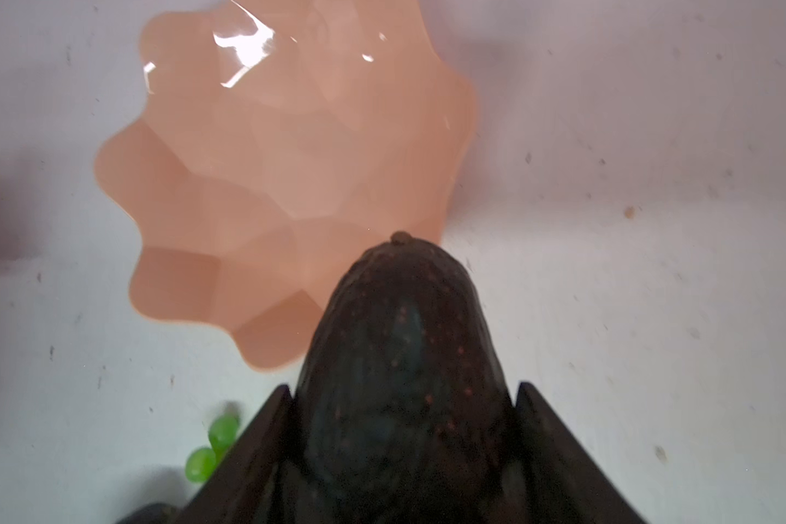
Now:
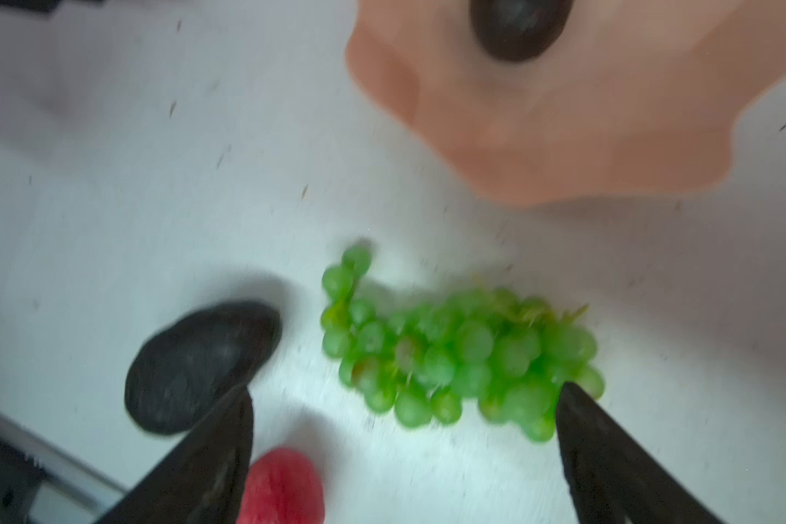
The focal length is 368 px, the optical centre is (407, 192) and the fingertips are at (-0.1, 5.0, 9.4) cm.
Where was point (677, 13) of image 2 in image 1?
[401, 113]
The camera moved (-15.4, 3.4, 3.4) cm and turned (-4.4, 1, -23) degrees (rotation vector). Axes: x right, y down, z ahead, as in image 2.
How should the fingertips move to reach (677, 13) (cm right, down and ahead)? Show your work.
In image 1: (401, 113)
Lens distortion: small
With the camera's turn undone = (401, 113) rotated by (4.4, -1, 23) degrees = (432, 86)
Shift in x = 432 − 677 = -245 px
Pixels from centre = 432 − 407 = 25 px
Depth = (focal length × move right − pixels from centre × move ahead) ÷ shift = (368 × (-15.4) − 25 × 3.4) ÷ (-245) = (-5667.2 − 85) ÷ (-245) = -5752.2 ÷ (-245) = 23.5 cm
Right of the camera ≈ 17.4 cm
Down from the camera ≈ -10.7 cm
Offset = (right, down, depth) − fingertips = (17.4, -10.7, 23.5) − (-0.1, 5.0, 9.4) = (17.5, -15.7, 14.1) cm
Is that point where the fingertips would close? no
